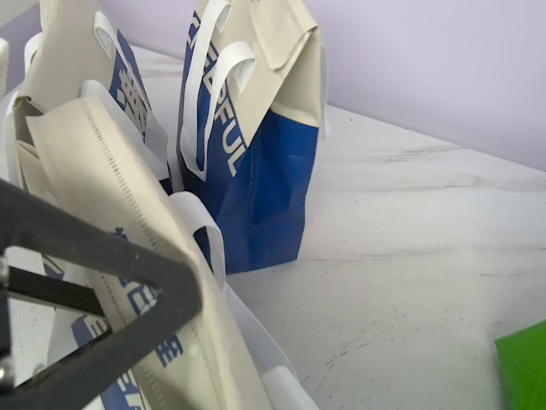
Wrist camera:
Measured from the camera, the closer of point (159, 31) and point (361, 295) is point (361, 295).
Comparing point (409, 177) and point (395, 274), the smaller distance from the camera belongs to point (395, 274).
From point (361, 295) to point (159, 31) it is 0.557 metres.
